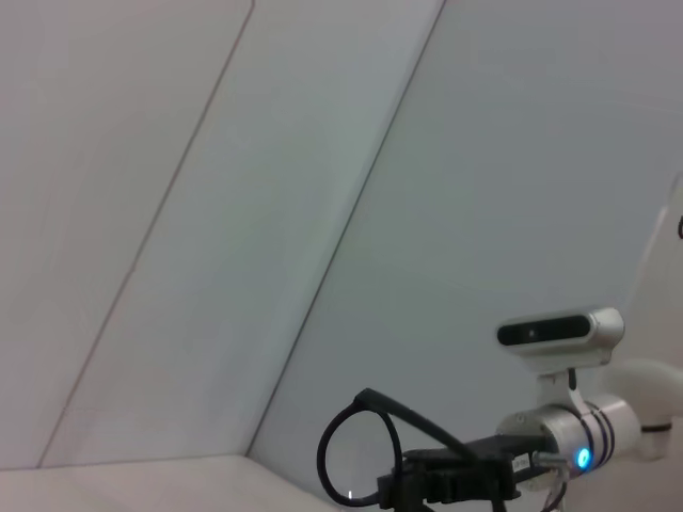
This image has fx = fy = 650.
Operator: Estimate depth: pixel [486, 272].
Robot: 88.0cm
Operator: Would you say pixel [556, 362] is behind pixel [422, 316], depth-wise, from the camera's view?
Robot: no
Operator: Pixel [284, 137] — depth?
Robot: 74.2cm
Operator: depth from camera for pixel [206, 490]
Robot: 72.8cm
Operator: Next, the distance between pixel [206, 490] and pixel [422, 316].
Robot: 36.0cm
